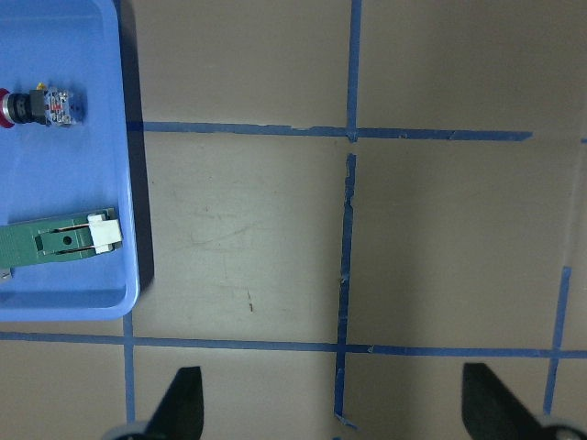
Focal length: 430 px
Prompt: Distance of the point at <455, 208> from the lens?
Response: 45.1 cm

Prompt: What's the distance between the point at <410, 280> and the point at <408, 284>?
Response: 0.5 cm

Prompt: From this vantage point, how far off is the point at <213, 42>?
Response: 42.7 cm

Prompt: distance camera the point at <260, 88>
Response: 43.4 cm

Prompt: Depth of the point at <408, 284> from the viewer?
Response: 46.6 cm

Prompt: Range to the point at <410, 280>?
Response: 46.5 cm

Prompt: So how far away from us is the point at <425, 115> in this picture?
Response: 43.6 cm

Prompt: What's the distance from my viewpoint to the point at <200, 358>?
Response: 48.4 cm

